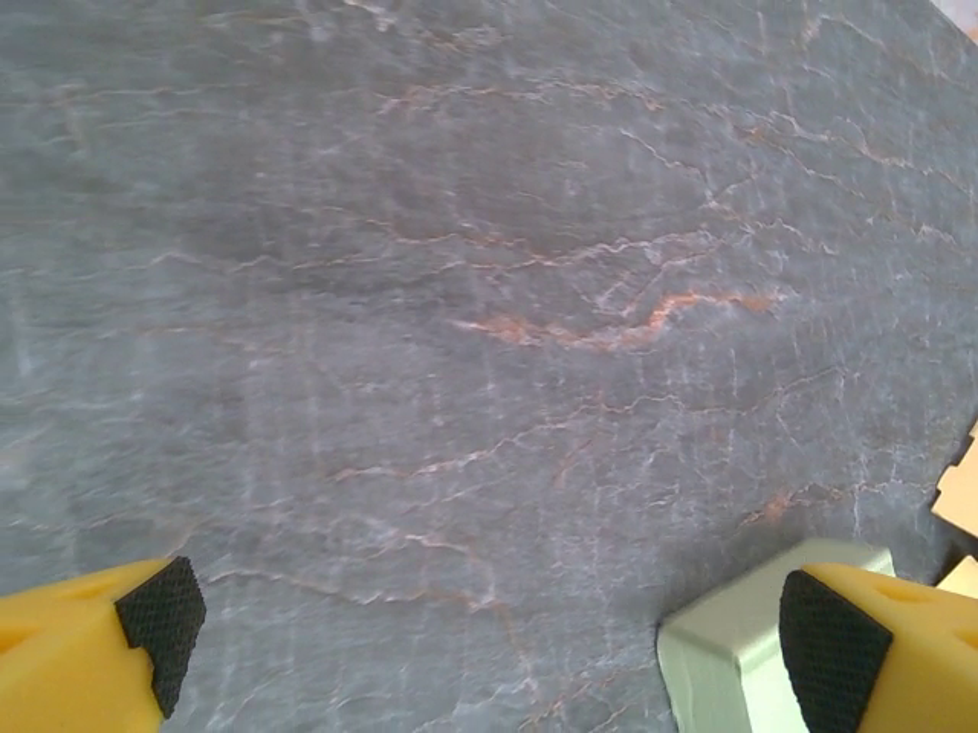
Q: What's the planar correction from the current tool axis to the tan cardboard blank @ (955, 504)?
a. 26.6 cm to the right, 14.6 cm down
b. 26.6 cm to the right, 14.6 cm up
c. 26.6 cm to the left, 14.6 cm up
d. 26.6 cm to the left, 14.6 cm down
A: a
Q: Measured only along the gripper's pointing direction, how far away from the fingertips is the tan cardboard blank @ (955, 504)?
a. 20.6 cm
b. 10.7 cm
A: a
